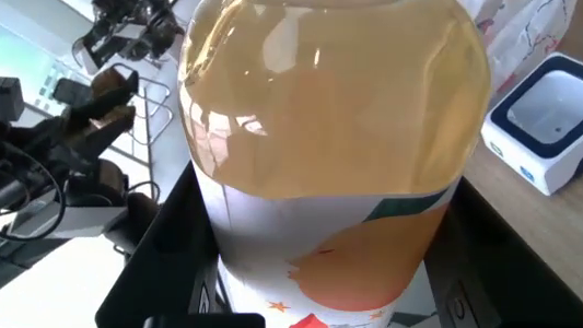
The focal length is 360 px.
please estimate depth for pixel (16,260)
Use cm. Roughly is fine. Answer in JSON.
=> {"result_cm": 46}
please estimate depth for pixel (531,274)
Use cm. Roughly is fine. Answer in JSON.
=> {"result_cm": 8}
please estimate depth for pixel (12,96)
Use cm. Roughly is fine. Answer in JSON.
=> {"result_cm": 40}
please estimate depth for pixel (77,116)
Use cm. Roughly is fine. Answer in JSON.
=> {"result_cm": 48}
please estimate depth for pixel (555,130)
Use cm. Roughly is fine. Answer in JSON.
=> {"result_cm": 36}
